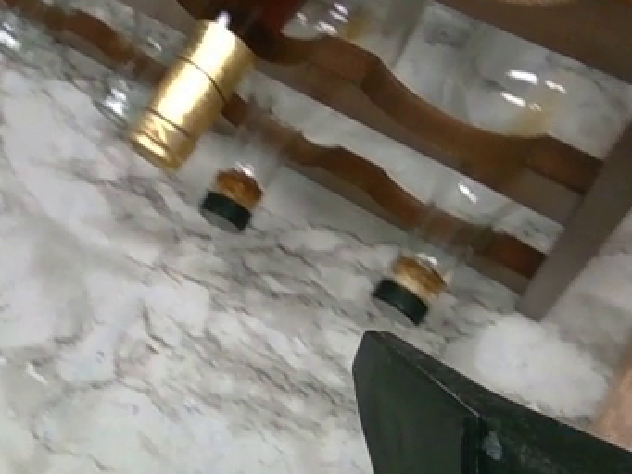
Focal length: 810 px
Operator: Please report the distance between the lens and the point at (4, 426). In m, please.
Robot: 0.450
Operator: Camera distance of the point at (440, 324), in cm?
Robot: 45.2
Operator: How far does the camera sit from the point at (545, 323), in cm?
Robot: 44.8
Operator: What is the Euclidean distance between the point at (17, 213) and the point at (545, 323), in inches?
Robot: 12.5
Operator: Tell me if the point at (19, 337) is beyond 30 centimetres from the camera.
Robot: yes
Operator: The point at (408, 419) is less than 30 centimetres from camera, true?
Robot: yes
